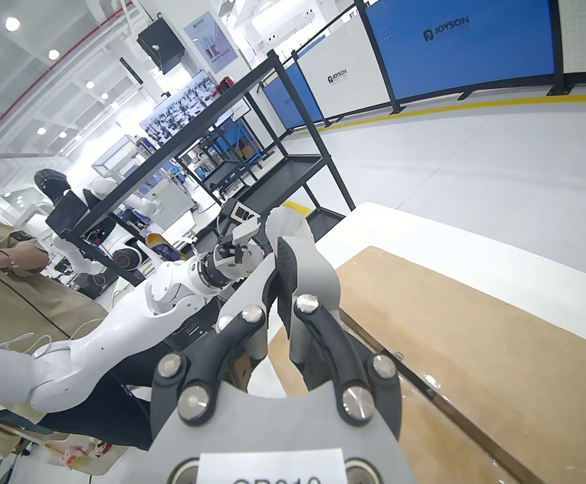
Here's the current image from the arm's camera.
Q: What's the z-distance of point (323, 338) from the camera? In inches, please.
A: 2.8 in.
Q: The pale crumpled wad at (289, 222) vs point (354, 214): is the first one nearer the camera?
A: Yes
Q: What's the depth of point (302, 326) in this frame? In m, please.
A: Point (302, 326) sits about 0.080 m away.
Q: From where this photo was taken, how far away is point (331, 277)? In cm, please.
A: Estimated at 9.4 cm.
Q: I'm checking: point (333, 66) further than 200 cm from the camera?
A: Yes
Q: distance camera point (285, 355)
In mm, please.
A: About 309 mm.
